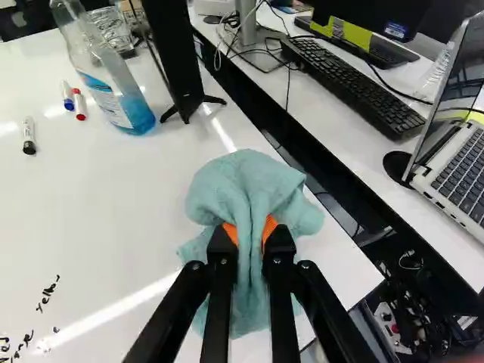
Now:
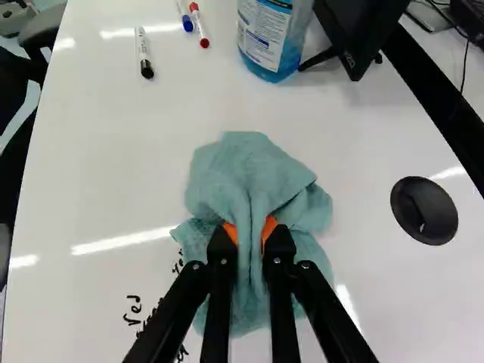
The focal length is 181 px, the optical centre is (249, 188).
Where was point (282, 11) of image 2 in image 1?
[107, 91]
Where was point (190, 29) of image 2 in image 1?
[72, 108]
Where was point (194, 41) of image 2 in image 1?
[73, 117]
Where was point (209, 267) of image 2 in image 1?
on the gripper
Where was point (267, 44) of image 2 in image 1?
[113, 111]
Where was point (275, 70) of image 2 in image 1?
[131, 127]
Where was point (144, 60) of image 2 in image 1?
[26, 142]
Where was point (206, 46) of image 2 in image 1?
[83, 119]
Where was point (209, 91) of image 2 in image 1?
[82, 153]
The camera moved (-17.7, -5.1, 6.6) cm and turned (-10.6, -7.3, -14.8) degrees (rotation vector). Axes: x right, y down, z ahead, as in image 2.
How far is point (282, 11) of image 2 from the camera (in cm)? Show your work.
Same point in image 1: (107, 91)
Lens distortion: small
Corrected for the turn = (107, 91) rotated by (10.6, 7.3, 14.8) degrees = (159, 20)
Shift in x = 159 - 282 = -123 px
Pixels from centre = 159 - 249 = -90 px
Depth = (focal length * move right - pixels from centre * move ahead) / shift = (181 * (-17.7) - (-90) * 6.6) / (-123) = (-3203.7 - (-594)) / (-123) = -2609.7 / (-123) = 21.2 cm
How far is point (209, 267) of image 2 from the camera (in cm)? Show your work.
Same point in image 1: it moves with the camera, so can't triangulate
Estimated depth ≈ 12.9 cm
